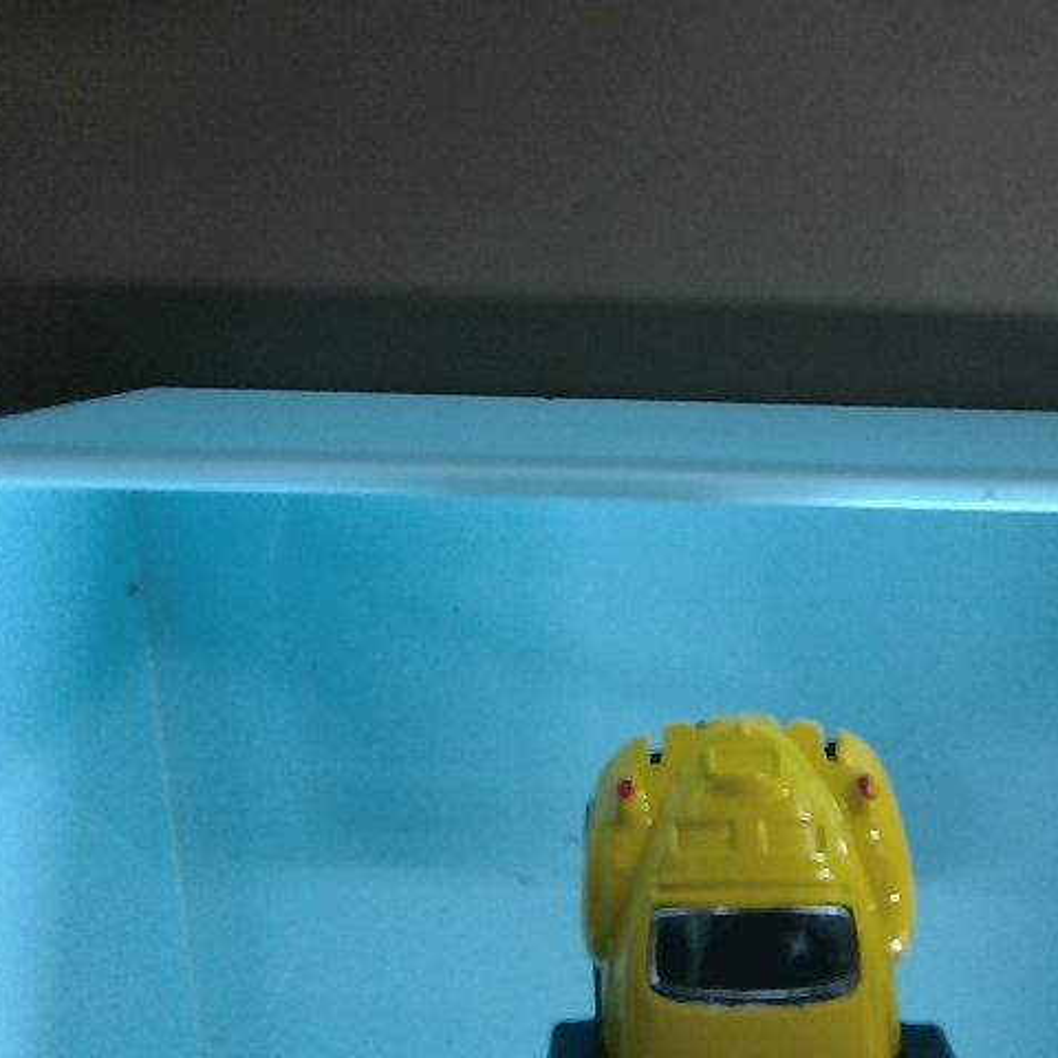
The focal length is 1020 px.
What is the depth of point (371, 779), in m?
0.263
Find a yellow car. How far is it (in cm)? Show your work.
Location: (750, 887)
Endpoints: (585, 887), (911, 887)
Size in pixels = 911 - 585 = 326 px
Physical size ≈ 4.5 cm
Distance = focal length * physical size / size in pixels = 1020 * 4.5 / 326 = 14.1 cm
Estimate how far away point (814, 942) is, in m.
0.126
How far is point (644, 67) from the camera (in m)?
0.216
